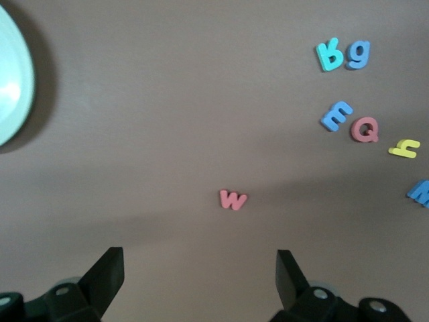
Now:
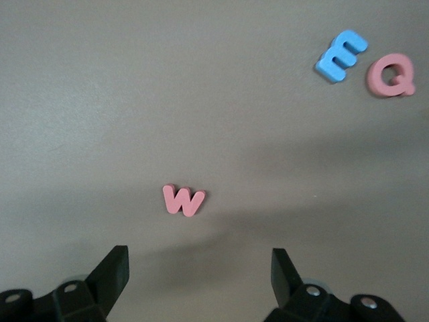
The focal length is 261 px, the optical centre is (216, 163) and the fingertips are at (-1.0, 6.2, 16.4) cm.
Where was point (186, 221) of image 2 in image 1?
[233, 213]
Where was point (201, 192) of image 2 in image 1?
[244, 195]
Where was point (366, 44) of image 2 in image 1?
[352, 110]
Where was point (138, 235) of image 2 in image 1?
[200, 221]
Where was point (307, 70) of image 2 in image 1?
[315, 121]
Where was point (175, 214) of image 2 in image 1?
[227, 208]
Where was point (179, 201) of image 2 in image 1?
[230, 200]
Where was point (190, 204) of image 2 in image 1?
[237, 202]
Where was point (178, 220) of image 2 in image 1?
[228, 212]
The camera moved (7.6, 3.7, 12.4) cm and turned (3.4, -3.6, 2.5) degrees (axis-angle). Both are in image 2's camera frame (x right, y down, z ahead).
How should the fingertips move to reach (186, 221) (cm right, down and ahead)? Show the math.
In image 1: (233, 213)
Lens distortion: small
With the camera's turn undone = (233, 213) rotated by (-3.4, 3.6, -2.5) degrees = (252, 228)
Disparity in x = 252 - 186 = 66 px
Pixels from centre = 252 - 216 = 36 px
Depth = (focal length * move right - pixels from centre * move ahead) / disparity = (261 * 7.6 - 36 * 12.4) / 66 = (1983.6 - 446.4) / 66 = 1537.2 / 66 = 23.3 cm
Right of the camera = (x - centre x) * depth / focal length = (186 - 216) * 23.3 / 261 = -2.7 cm
Down from the camera = (y - centre y) * depth / focal length = (221 - 163) * 23.3 / 261 = 5.2 cm
From the fingertips = (right, down, depth) - fingertips = (-2.7, 5.2, 23.3) - (-1.0, 6.2, 16.4) = (-1.7, -1.0, 6.9) cm
Would closing now pinch that exact spot? no
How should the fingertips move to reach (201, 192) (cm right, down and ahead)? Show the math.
In image 1: (244, 195)
Lens distortion: small
With the camera's turn undone = (244, 195) rotated by (-3.4, 3.6, -2.5) degrees = (263, 210)
Disparity in x = 263 - 201 = 62 px
Pixels from centre = 263 - 216 = 47 px
Depth = (focal length * move right - pixels from centre * move ahead) / disparity = (261 * 7.6 - 47 * 12.4) / 62 = (1983.6 - 582.8) / 62 = 1400.8 / 62 = 22.6 cm
Right of the camera = (x - centre x) * depth / focal length = (201 - 216) * 22.6 / 261 = -1.3 cm
Down from the camera = (y - centre y) * depth / focal length = (192 - 163) * 22.6 / 261 = 2.5 cm
From the fingertips = (right, down, depth) - fingertips = (-1.3, 2.5, 22.6) - (-1.0, 6.2, 16.4) = (-0.3, -3.7, 6.2) cm
Would closing now pinch that exact spot? no
